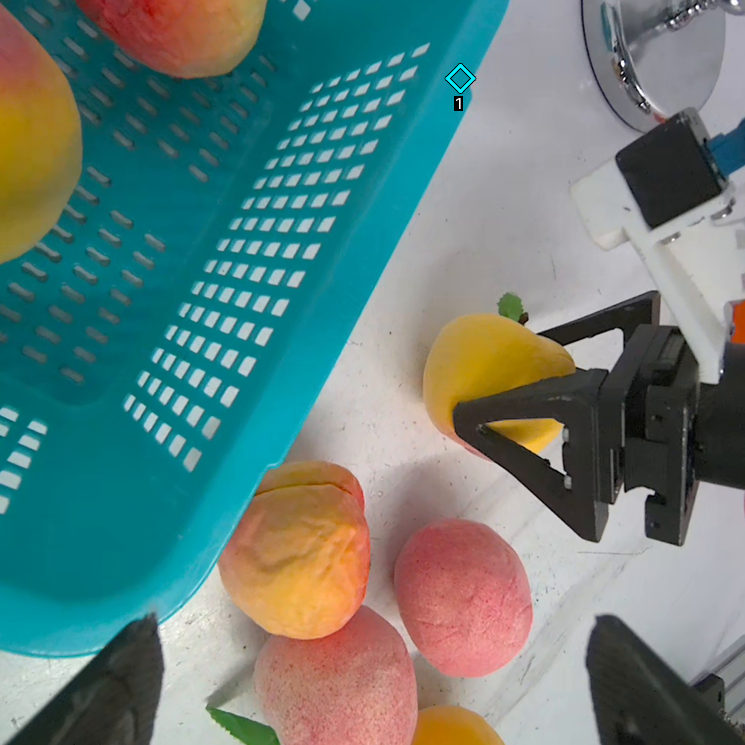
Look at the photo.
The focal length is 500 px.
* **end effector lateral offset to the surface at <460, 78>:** Right by 33 mm.
